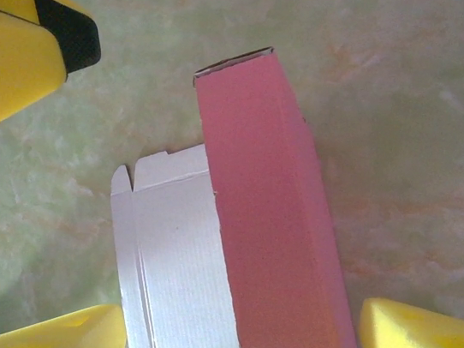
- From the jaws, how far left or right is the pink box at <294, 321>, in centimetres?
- 1.5cm right.
